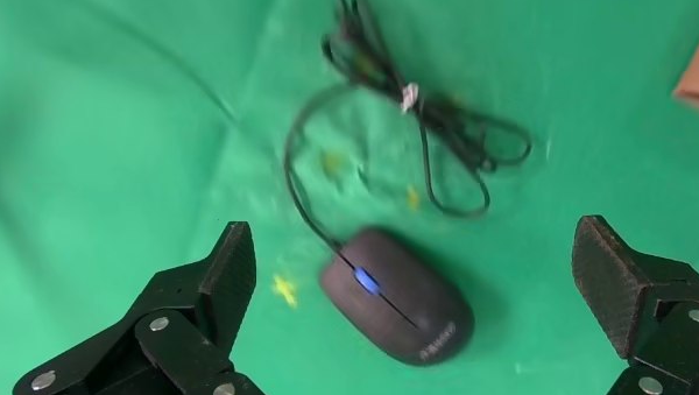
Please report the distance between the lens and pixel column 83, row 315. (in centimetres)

Its depth is about 33.8cm.

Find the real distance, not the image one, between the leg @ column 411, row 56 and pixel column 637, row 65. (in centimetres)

I don't see any leg in this image.

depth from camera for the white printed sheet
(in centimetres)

I can't tell, because I don't see any white printed sheet.

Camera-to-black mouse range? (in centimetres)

Roughly 32.6cm from the viewpoint.

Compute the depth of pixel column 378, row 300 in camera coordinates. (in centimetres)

The depth is 32.7cm.

